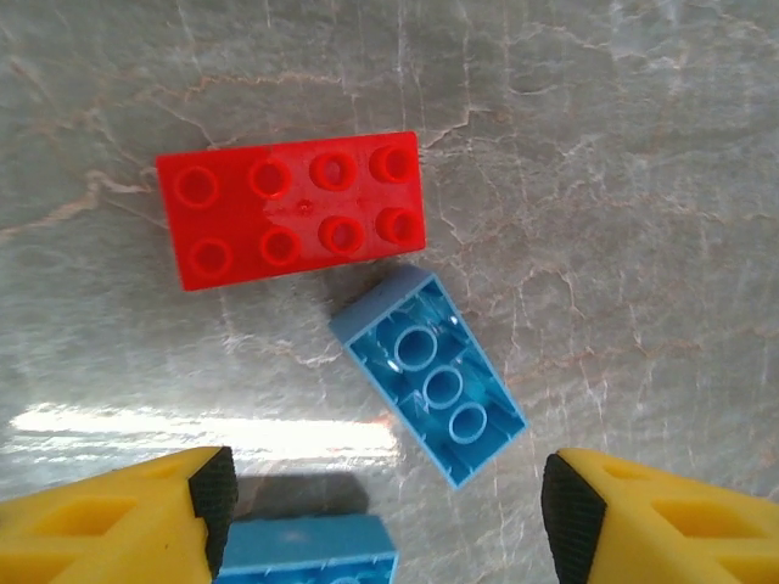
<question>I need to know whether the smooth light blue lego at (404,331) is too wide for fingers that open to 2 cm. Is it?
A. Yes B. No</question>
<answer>A</answer>
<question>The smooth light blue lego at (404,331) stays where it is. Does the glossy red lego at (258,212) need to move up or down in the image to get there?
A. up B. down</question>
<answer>B</answer>
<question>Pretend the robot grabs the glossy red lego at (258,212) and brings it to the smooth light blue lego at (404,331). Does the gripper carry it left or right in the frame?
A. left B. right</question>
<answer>B</answer>
